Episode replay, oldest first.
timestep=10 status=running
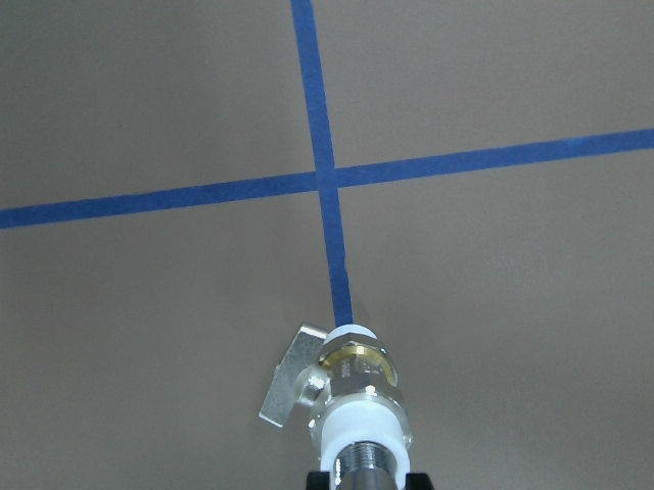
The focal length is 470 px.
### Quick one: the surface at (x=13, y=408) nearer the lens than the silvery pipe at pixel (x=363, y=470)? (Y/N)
N

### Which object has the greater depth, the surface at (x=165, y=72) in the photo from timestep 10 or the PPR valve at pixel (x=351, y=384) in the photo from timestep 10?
surface at (x=165, y=72) in the photo from timestep 10

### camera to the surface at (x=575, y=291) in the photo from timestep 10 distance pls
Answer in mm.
256

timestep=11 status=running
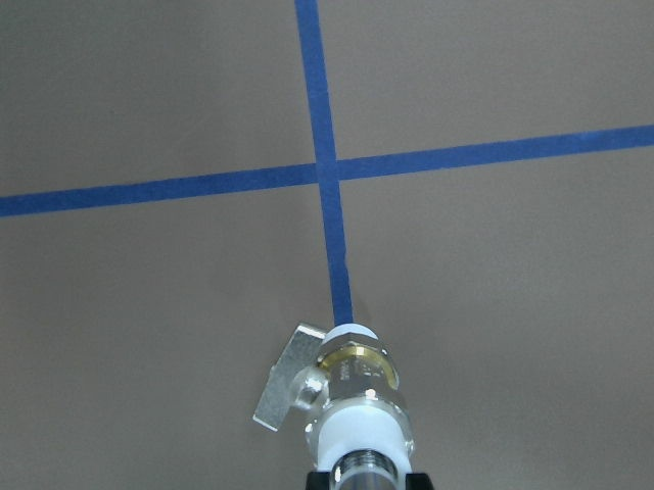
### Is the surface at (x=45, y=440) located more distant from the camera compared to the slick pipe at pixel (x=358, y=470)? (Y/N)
Y

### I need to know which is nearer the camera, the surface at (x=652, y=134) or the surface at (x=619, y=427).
surface at (x=652, y=134)

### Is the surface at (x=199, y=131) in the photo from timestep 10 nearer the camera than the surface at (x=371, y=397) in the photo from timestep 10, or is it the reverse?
surface at (x=371, y=397) in the photo from timestep 10

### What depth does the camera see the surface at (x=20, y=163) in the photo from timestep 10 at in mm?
240

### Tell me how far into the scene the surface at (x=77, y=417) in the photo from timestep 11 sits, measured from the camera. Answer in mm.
265

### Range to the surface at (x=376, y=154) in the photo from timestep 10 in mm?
240

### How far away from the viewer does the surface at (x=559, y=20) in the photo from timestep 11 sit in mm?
214

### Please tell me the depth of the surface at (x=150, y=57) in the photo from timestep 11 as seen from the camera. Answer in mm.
219

